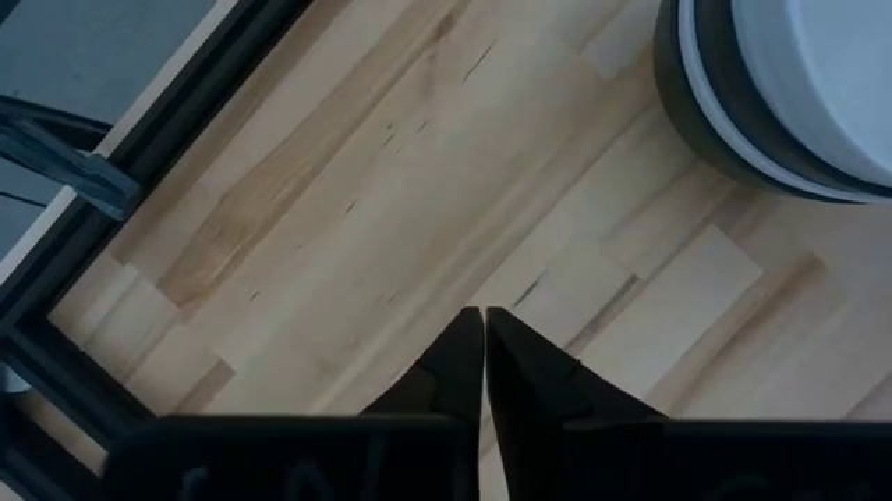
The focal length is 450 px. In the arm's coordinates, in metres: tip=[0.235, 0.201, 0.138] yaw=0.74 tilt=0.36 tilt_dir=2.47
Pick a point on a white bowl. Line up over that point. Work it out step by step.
White bowl: pixel (816, 42)
Spot straight below the gripper: (483, 289)
Gap right in the picture ≈ 0.089 m
Gap up in the picture ≈ 0.076 m
Picture right, in the arm's axes = (cos(yaw), sin(yaw)) = (cos(0.74), sin(0.74)) = (0.738, 0.674)
Picture up, in the arm's axes = (-sin(yaw), cos(yaw)) = (-0.674, 0.738)
Move = gap right * picture right + gap up * picture up = 0.089 * (0.738, 0.674) + 0.076 * (-0.674, 0.738) = (0.014, 0.116) m
Goal = tip + move = (0.235, 0.201) + (0.014, 0.116) = (0.249, 0.317) m
Distance to move = sqrt(0.014^2 + 0.116^2) = 0.117 m
Lined up before moving (within 0.02 m)? 0.117 >= 0.02, so no
